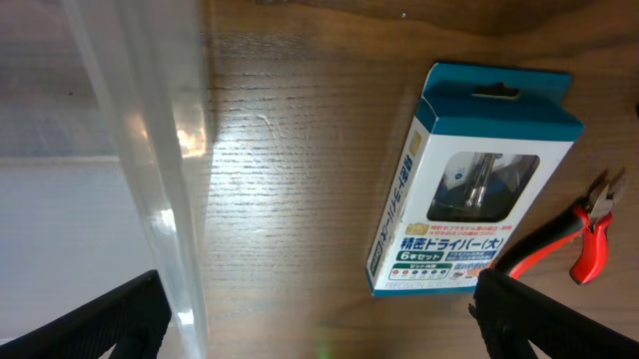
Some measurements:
Q: From the tips of the fingers, how far is it to the red-and-black cutting pliers located at <584, 219>, in mm? A rough figure will do.
A: 208 mm.
Q: Which way, and how far, should the hand shift sideways to be centered on the blue-and-white screwdriver box located at <493, 133>, in mm? A rough figure will do.
A: 80 mm to the right.
Q: how far in front of the tool tip is the blue-and-white screwdriver box located at <493, 133>, along the approach
(Unit: mm) A rough figure will do.
A: 71 mm.
Q: In the wrist camera's image, what's the vertical gap between the blue-and-white screwdriver box located at <493, 133> and the gripper's pointing direction, in mm? A rough figure will do.
A: 29 mm up.
